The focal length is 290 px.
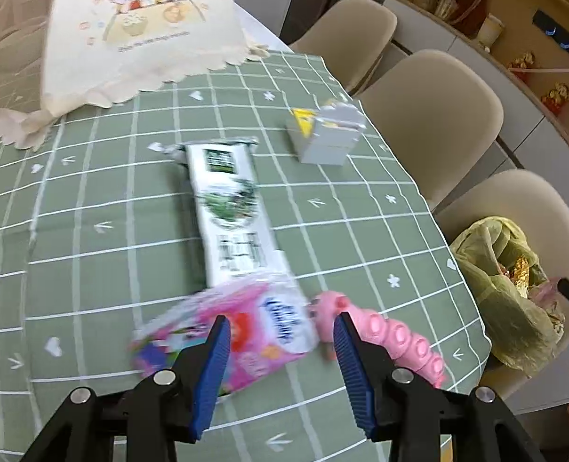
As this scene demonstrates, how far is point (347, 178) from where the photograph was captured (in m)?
0.315

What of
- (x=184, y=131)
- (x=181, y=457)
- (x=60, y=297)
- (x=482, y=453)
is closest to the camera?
(x=482, y=453)

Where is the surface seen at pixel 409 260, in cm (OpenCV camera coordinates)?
(12.9, 2.9, 27.8)

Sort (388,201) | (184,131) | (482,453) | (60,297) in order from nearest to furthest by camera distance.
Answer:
(482,453) → (60,297) → (184,131) → (388,201)

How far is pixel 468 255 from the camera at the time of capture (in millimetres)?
322

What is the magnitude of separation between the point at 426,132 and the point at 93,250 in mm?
864

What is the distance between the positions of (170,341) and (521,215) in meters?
0.514

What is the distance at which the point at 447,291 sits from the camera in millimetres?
271

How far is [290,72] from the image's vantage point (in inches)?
17.13

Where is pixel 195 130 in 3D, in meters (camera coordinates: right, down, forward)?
(-0.097, -0.112, 0.293)

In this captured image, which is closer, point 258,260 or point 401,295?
point 258,260

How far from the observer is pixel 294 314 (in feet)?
0.584

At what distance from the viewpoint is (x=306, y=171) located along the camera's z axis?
0.991ft

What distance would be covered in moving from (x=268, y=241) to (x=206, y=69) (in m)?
0.321

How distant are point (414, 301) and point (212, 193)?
8.12 inches

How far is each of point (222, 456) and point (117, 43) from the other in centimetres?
44.2

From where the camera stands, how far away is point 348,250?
0.856 ft

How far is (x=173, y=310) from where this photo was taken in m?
0.163

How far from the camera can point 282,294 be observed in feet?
0.598

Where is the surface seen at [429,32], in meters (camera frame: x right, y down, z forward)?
(0.539, -0.756, 0.790)

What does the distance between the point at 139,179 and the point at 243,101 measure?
0.589 feet

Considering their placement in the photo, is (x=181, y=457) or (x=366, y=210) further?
(x=366, y=210)

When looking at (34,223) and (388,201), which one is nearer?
(34,223)
